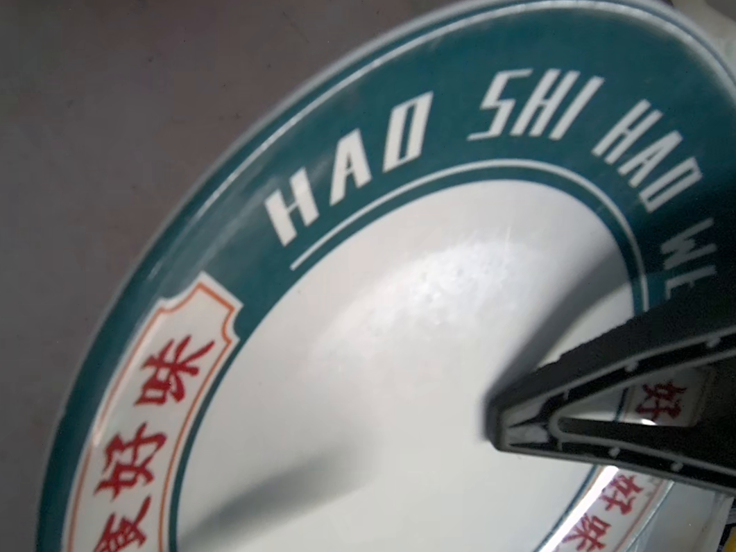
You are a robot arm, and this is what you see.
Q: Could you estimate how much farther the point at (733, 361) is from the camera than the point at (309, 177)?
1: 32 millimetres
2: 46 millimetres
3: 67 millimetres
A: 3
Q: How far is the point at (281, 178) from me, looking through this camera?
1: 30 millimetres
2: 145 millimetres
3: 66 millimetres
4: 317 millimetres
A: 3
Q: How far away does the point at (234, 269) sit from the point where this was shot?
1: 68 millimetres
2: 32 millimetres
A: 1
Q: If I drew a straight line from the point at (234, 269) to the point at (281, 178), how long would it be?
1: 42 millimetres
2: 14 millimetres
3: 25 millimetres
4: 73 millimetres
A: 2
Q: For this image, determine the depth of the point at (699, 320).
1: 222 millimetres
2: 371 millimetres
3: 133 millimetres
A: 3
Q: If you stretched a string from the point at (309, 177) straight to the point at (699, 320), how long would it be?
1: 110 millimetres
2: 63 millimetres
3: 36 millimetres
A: 1
